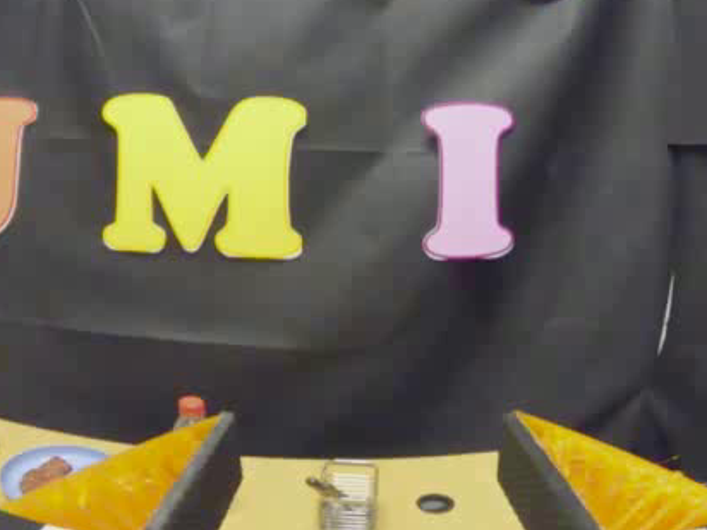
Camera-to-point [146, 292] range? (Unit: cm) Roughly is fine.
Approximately 94 cm.
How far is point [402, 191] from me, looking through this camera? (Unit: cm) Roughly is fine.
Approximately 93 cm.
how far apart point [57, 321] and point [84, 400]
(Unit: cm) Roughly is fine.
Approximately 18 cm.
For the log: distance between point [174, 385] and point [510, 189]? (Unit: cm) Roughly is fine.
Approximately 72 cm.
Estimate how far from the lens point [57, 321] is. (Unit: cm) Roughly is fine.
Approximately 92 cm.
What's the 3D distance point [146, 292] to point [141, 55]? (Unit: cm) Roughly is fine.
Approximately 48 cm.
